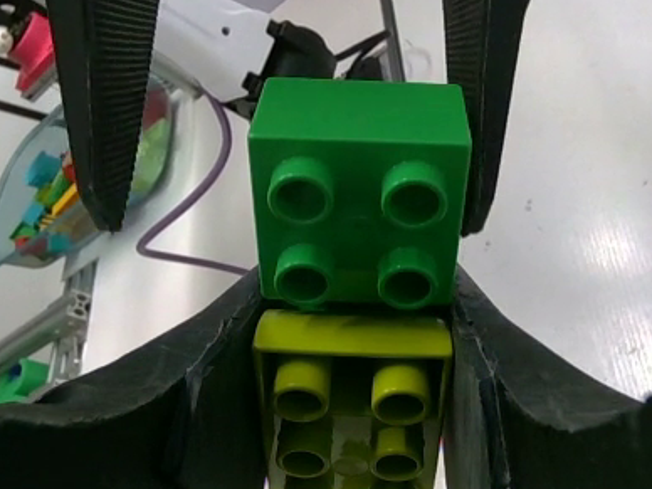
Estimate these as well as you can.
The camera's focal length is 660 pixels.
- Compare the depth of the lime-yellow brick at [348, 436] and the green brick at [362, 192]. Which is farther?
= lime-yellow brick
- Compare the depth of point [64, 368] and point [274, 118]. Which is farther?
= point [64, 368]
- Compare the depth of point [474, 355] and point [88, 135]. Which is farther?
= point [88, 135]
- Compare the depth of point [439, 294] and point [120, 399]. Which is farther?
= point [439, 294]
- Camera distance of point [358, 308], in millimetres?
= 114
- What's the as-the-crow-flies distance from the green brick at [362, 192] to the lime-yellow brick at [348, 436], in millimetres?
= 47
